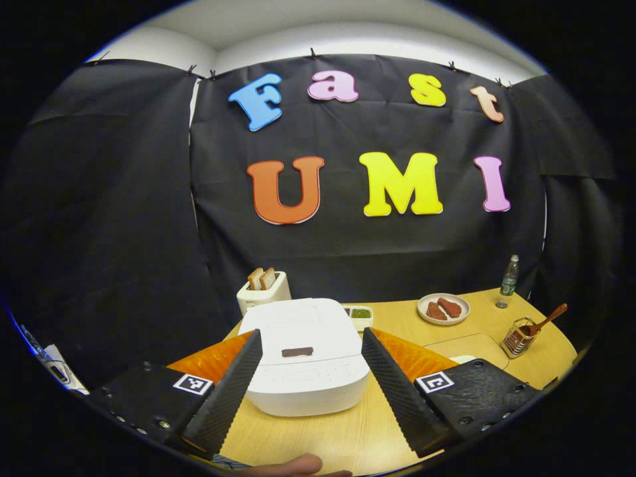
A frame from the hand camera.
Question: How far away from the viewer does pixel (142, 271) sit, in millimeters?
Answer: 576mm

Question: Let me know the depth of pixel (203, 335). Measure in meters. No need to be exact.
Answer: 0.79m

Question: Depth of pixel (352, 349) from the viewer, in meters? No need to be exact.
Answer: 0.29m

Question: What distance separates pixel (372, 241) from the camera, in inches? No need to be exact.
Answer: 34in

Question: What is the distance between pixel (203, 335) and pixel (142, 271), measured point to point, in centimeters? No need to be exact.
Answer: 45cm

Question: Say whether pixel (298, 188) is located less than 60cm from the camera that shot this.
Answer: no

